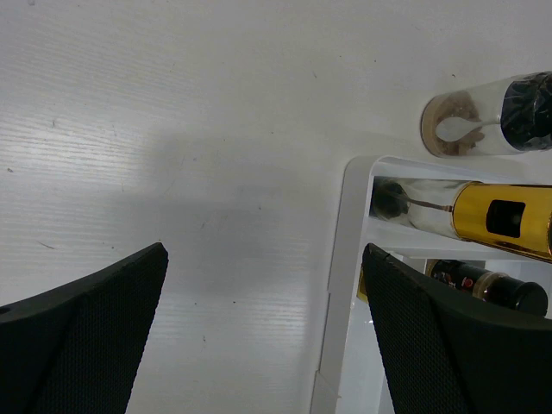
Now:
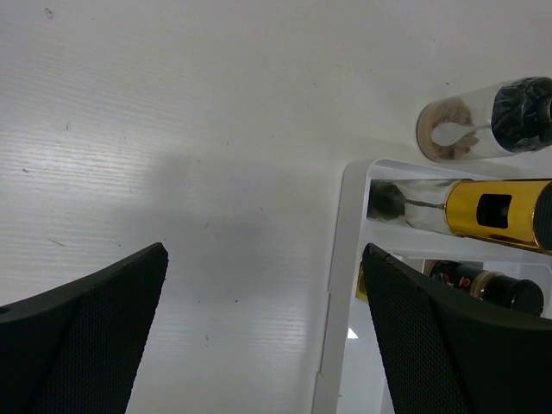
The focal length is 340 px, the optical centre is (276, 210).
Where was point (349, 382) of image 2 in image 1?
[348, 380]
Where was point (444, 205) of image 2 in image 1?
[451, 208]
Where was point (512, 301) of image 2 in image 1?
[517, 303]
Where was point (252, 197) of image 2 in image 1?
[250, 196]
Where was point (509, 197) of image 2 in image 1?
[522, 204]
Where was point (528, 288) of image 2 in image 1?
[533, 291]
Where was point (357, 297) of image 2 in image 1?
[358, 296]
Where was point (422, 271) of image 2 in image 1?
[423, 271]
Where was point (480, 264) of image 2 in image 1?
[483, 263]
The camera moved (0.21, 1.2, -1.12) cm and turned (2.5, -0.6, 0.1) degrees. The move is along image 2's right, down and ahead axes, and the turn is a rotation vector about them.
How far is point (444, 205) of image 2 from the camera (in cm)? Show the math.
Match in image 1: (451, 208)
Lens distortion: small
Without the rotation = (451, 208) rotated by (-2.5, 0.6, -0.1) degrees = (456, 223)
Parallax in y = 223 − 205 = 18 px
Pixels from centre = 223 − 210 = 13 px
Depth = (focal length × move down − pixels from centre × move ahead) ÷ parallax = (340 × 1.2 − 13 × (-1.12)) ÷ 18 = (408 − (-14.56)) ÷ 18 = 422.56 ÷ 18 = 23.5 cm
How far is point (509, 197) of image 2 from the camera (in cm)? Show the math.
Match in image 1: (522, 204)
Lens distortion: small
Without the rotation = (522, 204) rotated by (-2.5, 0.6, -0.1) degrees = (528, 218)
Parallax in y = 218 − 197 = 21 px
Pixels from centre = 218 − 210 = 8 px
Depth = (focal length × move down − pixels from centre × move ahead) ÷ parallax = (340 × 1.2 − 8 × (-1.12)) ÷ 21 = (408 − (-8.96)) ÷ 21 = 416.96 ÷ 21 = 19.9 cm
